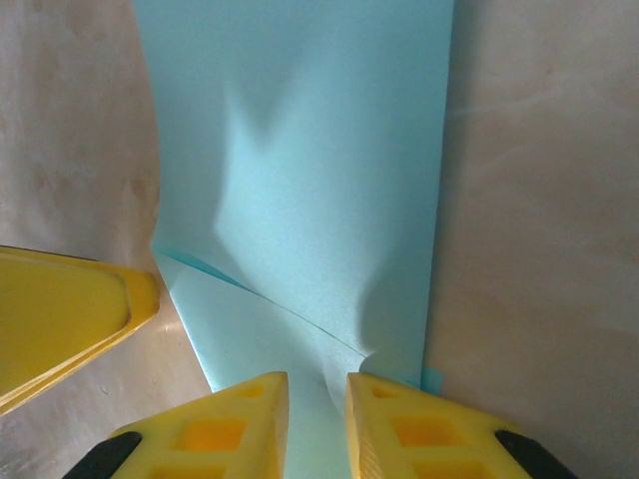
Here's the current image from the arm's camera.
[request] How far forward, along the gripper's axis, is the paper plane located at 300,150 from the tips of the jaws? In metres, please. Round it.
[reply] about 0.03 metres
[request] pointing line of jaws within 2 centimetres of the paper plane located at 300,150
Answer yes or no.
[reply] no
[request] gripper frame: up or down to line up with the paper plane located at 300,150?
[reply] up
